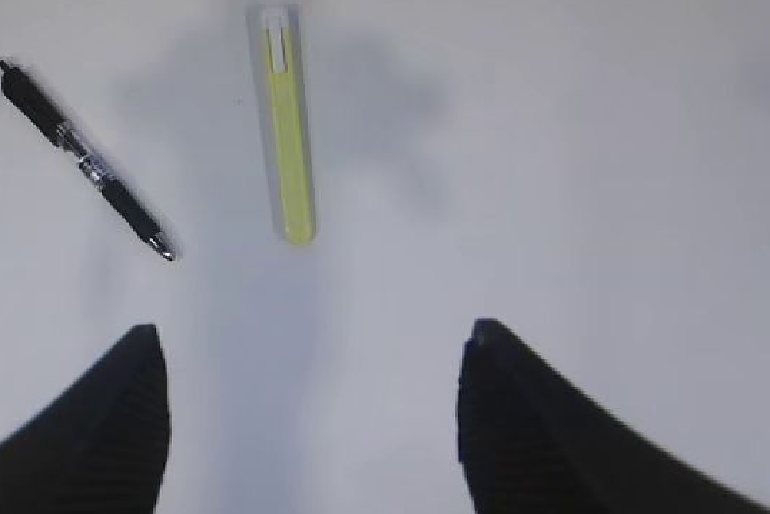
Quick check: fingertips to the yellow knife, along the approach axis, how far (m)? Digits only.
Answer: 0.257
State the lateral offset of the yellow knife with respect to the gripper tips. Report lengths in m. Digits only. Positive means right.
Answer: -0.004
